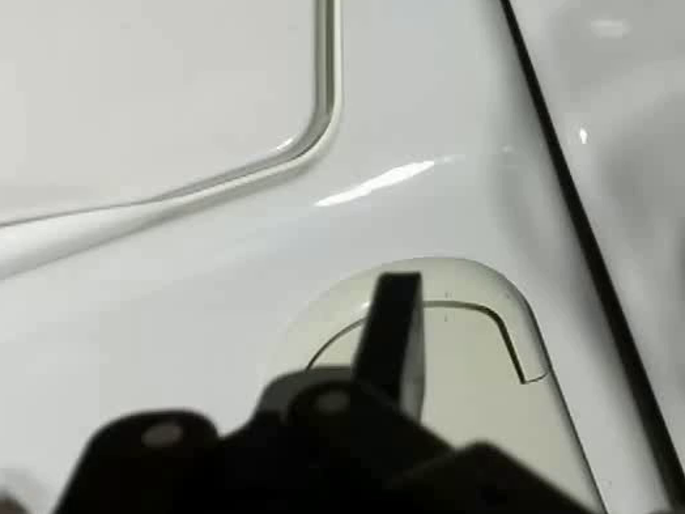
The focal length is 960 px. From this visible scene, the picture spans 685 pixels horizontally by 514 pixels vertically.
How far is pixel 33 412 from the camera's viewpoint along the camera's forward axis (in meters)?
0.486

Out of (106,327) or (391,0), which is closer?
(391,0)

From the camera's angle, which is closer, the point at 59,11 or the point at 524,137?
the point at 524,137

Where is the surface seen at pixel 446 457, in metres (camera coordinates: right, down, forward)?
(0.011, 0.020, 0.099)

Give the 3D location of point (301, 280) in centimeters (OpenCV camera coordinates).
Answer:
(-1.7, 1.0, 43.5)

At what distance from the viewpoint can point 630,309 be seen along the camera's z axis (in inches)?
16.41

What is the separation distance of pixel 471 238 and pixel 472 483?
322 millimetres

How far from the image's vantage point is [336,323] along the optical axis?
440 millimetres

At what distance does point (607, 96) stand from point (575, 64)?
0.063 feet

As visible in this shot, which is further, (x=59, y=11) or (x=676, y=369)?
(x=59, y=11)

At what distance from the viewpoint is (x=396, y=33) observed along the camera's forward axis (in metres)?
0.413

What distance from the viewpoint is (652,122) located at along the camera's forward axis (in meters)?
0.384

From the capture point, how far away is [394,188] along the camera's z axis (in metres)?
0.411

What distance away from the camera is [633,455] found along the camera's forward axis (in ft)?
1.441

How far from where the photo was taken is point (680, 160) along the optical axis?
1.268 ft

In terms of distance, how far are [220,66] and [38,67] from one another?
90mm

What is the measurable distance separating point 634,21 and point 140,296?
0.819 feet

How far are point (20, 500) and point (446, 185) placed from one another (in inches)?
10.45

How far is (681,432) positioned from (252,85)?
25.2 centimetres

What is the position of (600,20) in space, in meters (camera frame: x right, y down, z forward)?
(0.109, -0.100, 0.390)

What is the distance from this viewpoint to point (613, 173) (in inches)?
15.52
